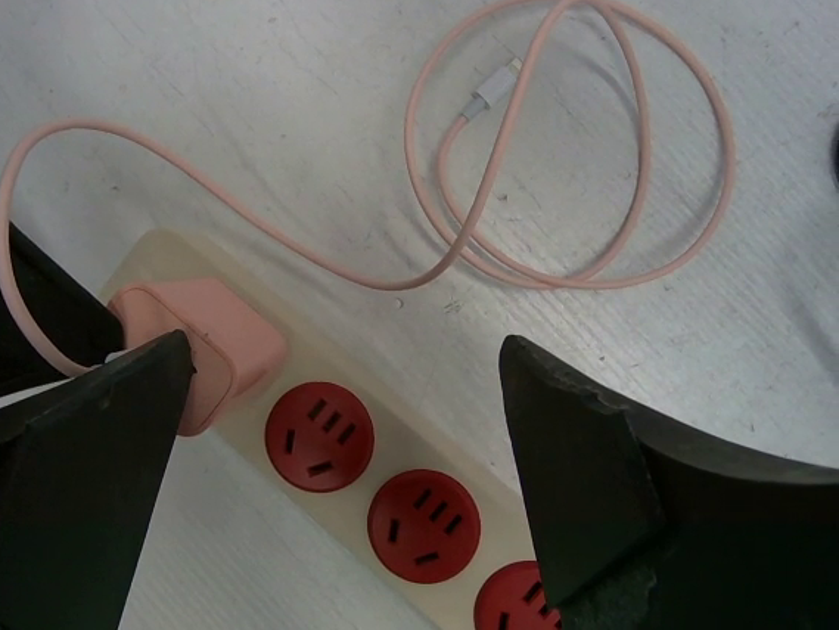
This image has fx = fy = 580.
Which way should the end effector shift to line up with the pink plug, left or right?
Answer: Left.
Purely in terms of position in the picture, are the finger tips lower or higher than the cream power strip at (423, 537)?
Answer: Higher.
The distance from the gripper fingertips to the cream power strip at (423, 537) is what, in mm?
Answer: 81mm.
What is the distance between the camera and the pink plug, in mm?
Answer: 159mm.
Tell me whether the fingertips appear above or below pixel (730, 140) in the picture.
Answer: Below.
